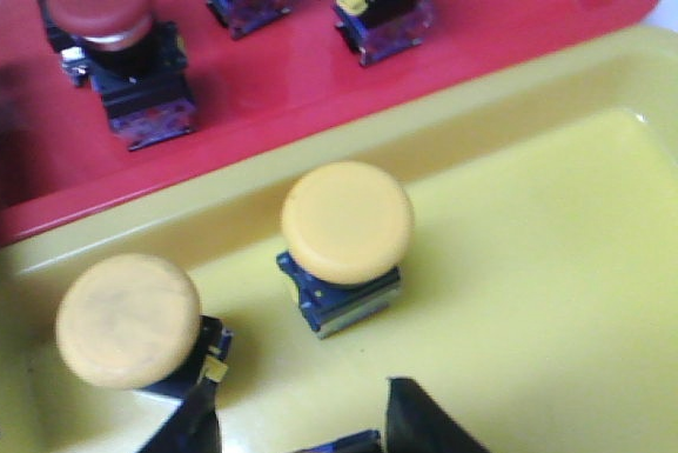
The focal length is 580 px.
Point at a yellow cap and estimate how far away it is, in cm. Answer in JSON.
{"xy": [347, 218], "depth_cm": 16.5}
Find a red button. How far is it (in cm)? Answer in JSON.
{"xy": [99, 18], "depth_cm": 19.4}
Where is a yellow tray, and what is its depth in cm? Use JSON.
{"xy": [532, 320], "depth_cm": 23.1}
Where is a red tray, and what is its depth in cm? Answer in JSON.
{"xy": [39, 164], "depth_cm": 26.1}
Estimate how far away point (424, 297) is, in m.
0.236
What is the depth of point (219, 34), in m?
0.285
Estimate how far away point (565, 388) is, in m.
0.221
